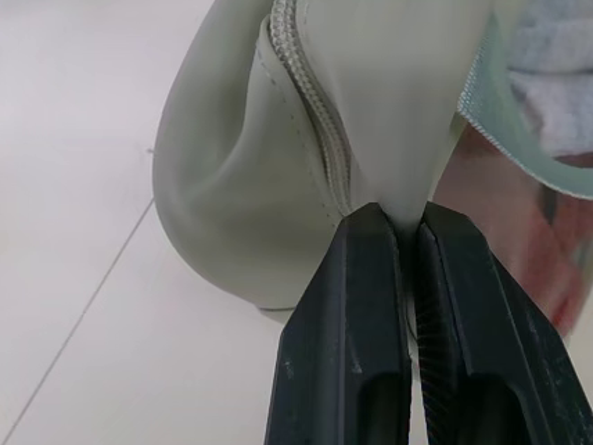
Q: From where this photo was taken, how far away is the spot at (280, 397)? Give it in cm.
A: 6.3 cm
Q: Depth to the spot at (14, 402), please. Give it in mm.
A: 295 mm
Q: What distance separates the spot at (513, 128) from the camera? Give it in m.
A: 0.104 m
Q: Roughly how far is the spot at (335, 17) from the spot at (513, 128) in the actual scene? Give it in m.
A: 0.041 m
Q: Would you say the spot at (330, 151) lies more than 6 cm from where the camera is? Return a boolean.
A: true
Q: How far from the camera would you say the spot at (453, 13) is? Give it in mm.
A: 86 mm
